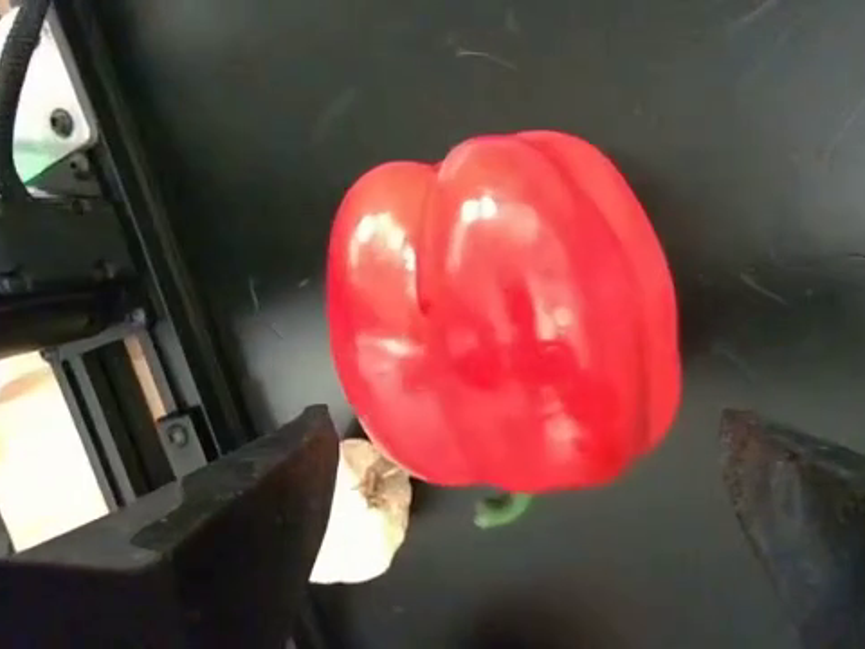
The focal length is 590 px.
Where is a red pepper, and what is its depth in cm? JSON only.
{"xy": [500, 289], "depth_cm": 10.7}
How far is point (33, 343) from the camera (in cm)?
19.2
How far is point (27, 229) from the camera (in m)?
0.17
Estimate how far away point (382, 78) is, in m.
0.18
